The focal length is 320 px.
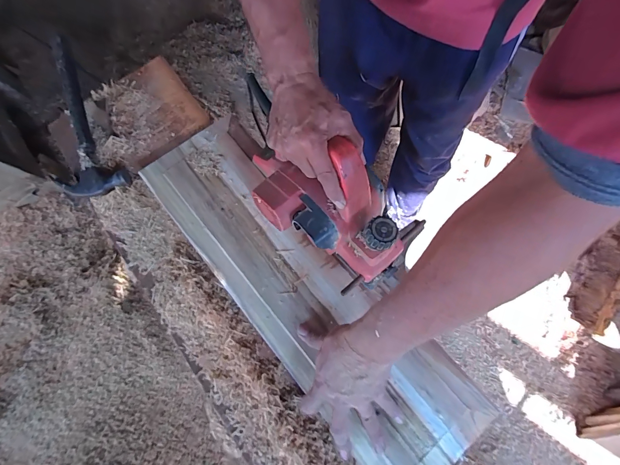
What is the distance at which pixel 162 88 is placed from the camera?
0.580m

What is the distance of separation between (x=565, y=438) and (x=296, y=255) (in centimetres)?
111.7

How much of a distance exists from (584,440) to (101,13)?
2545 millimetres

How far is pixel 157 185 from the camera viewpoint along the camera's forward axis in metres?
0.503

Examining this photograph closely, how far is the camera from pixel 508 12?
411 mm

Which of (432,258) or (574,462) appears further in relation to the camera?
(574,462)

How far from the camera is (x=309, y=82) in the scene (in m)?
0.349

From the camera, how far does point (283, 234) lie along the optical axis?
48.2 centimetres

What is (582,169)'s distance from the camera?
169 mm

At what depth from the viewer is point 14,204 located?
1059 millimetres

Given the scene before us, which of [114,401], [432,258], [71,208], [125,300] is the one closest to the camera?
[432,258]

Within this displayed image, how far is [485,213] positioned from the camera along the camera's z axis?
0.220 meters

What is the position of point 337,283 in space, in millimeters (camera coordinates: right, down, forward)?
(41, 75, 469)

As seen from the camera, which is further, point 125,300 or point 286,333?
point 125,300

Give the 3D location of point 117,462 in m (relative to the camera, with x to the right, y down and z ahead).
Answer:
(-0.454, 0.543, 0.760)

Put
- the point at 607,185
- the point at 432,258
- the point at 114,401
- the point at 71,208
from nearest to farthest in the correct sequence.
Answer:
the point at 607,185, the point at 432,258, the point at 114,401, the point at 71,208

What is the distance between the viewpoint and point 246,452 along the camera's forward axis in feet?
1.398

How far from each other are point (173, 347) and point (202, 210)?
565 millimetres

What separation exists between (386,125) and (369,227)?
25.15 inches

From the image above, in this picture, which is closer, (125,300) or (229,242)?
(229,242)

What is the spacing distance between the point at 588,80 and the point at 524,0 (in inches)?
13.42

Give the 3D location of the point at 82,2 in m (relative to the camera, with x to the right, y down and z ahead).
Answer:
(-1.106, -1.121, 1.567)

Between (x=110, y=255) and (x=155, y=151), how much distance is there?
0.677m
